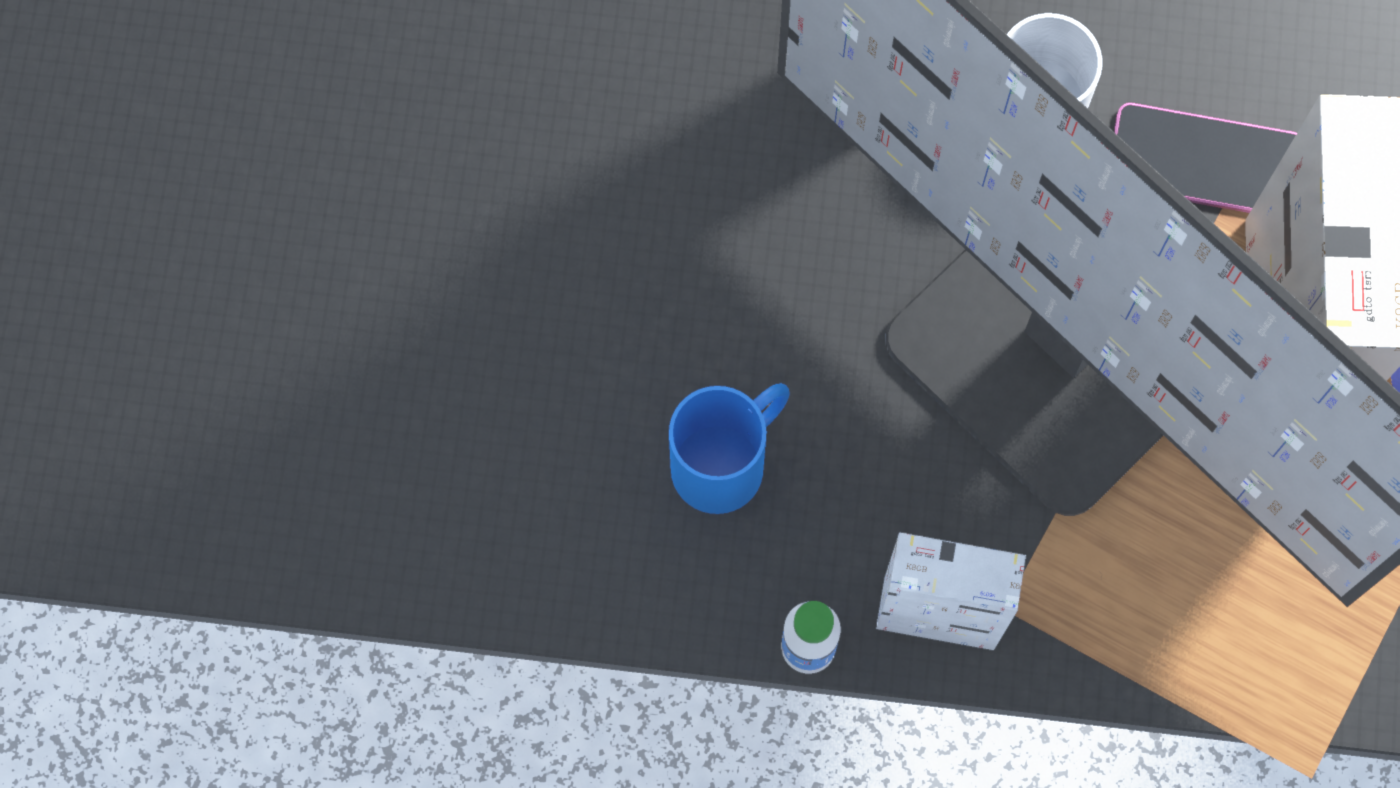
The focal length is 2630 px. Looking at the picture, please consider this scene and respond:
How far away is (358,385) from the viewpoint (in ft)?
6.96

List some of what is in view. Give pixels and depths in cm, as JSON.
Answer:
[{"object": "bottle", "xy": [810, 637], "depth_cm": 195.6}]

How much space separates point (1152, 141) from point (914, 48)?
16.38 inches

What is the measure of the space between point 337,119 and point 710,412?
0.41m

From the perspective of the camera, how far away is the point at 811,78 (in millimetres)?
2037

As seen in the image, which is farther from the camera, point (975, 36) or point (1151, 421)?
point (1151, 421)

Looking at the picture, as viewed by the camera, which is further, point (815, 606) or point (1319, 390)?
point (815, 606)

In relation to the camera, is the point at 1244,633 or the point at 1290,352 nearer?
the point at 1290,352

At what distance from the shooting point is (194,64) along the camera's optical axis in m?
2.20

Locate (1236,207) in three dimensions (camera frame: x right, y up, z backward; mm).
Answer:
(439, 153, -2154)

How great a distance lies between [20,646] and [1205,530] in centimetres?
142.7

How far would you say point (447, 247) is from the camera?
215.4 centimetres

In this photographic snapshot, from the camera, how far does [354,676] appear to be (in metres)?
2.90

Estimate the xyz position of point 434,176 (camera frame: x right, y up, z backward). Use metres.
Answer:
(-0.219, 0.179, -2.171)

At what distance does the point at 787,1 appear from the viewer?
6.404 feet

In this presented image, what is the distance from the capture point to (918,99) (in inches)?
74.31

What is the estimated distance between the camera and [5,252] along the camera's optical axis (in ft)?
7.07

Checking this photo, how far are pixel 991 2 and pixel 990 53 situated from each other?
50.6 cm
